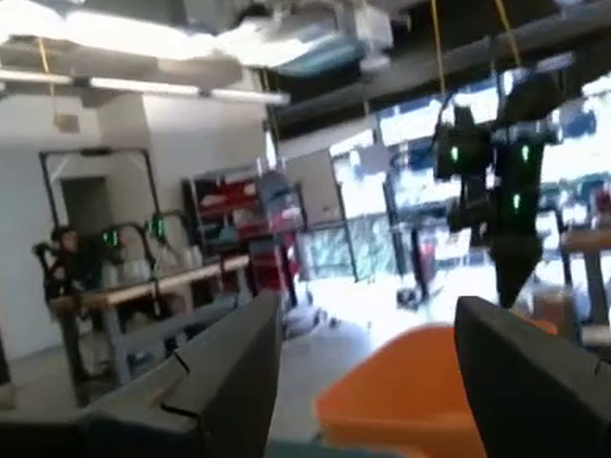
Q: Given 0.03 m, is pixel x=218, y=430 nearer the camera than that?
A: Nope
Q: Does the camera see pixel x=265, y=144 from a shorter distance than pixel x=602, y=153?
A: Nope
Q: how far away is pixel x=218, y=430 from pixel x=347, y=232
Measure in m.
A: They're about 5.43 m apart.
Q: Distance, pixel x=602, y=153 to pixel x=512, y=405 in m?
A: Somewhere around 4.58 m.
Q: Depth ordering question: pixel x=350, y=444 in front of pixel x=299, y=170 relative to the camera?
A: Yep
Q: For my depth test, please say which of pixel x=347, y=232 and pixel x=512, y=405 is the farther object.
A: I think pixel x=347, y=232.
